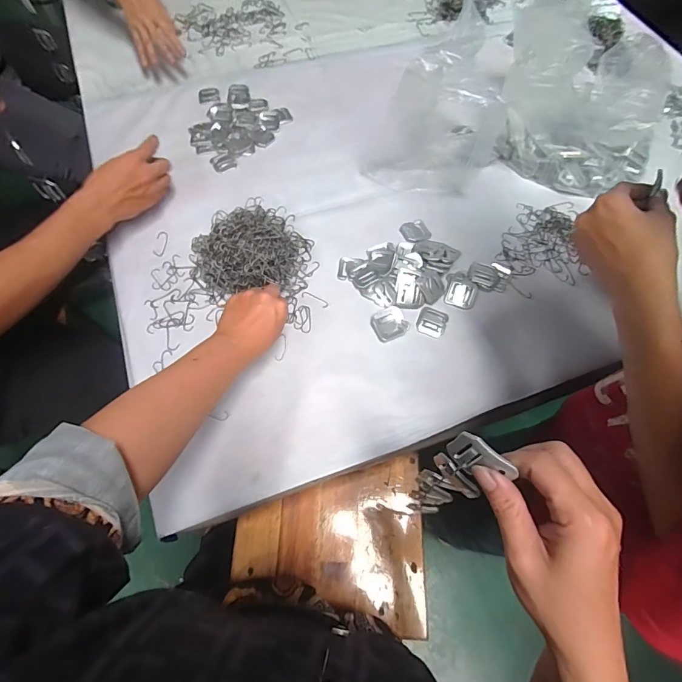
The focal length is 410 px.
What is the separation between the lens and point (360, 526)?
2.029ft

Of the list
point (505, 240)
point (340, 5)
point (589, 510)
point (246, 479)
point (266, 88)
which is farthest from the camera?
point (340, 5)

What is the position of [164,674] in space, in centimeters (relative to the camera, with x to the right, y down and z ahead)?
(-9.7, 18.3, 22.3)

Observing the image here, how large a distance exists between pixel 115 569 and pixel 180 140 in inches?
27.20

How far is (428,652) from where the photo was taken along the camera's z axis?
108.6 centimetres

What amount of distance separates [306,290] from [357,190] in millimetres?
221

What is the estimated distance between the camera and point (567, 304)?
60.4cm

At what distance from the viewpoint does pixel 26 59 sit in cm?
97.8

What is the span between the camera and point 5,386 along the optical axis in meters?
0.560

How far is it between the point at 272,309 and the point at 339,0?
3.032 ft

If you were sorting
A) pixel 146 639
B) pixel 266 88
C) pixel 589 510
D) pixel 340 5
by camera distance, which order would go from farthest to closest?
pixel 340 5, pixel 266 88, pixel 146 639, pixel 589 510

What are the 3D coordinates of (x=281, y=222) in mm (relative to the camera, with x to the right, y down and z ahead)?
(-90, -180, 615)

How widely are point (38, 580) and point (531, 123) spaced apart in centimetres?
83.2

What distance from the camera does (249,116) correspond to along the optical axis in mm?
749

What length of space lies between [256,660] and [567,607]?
0.599 feet

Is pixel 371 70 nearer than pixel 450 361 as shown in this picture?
No

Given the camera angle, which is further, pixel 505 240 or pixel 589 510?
pixel 505 240

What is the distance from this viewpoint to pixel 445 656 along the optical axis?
1.084 meters

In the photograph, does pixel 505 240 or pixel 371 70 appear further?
pixel 371 70

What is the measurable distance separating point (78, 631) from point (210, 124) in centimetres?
76.5

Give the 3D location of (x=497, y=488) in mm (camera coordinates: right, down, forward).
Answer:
(98, 93, 255)

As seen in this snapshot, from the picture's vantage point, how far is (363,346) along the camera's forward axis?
56.2 centimetres

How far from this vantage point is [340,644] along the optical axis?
11.23 inches
